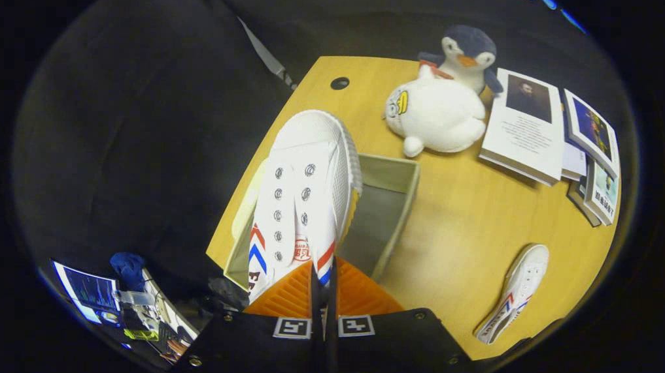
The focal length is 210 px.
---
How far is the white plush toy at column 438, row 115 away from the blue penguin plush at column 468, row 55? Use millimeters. 147
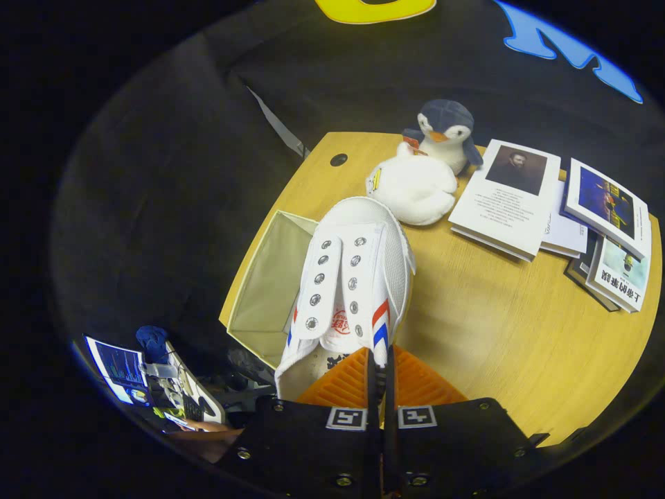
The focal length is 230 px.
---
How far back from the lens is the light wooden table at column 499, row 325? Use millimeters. 296
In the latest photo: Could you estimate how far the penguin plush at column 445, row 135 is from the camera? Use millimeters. 308
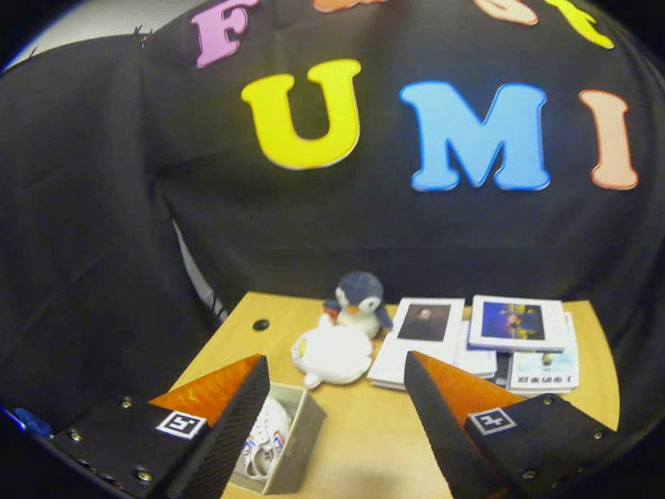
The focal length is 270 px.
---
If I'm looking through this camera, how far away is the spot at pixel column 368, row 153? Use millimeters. 650
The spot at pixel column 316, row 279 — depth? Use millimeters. 891
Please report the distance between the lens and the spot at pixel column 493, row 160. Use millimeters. 542
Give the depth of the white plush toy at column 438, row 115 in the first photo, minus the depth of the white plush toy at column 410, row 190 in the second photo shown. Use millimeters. -65
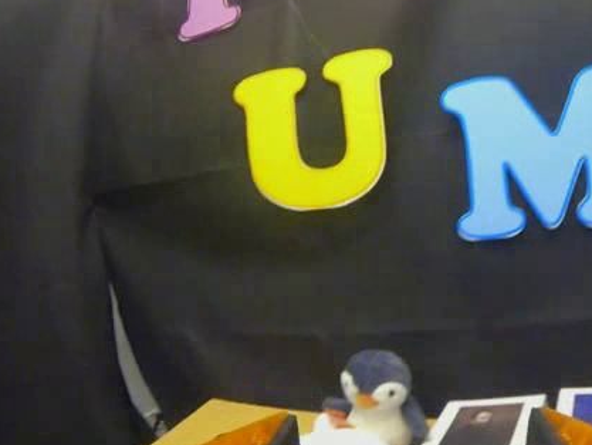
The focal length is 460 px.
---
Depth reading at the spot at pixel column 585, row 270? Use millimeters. 653
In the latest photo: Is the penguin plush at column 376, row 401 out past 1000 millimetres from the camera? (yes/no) No.
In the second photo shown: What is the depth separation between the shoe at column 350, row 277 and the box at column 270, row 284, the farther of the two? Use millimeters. 293
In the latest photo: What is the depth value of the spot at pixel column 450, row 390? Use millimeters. 781
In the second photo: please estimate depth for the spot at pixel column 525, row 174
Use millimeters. 292
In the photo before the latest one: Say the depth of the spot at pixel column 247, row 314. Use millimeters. 865
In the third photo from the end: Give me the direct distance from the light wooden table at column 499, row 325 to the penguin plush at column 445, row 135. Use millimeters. 400
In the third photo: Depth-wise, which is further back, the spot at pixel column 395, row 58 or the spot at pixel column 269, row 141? spot at pixel column 269, row 141
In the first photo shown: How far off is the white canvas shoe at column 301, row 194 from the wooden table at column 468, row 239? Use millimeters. 334
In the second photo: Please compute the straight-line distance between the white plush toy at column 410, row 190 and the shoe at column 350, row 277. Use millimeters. 290
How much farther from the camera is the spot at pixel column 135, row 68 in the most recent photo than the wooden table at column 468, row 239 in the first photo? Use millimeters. 891
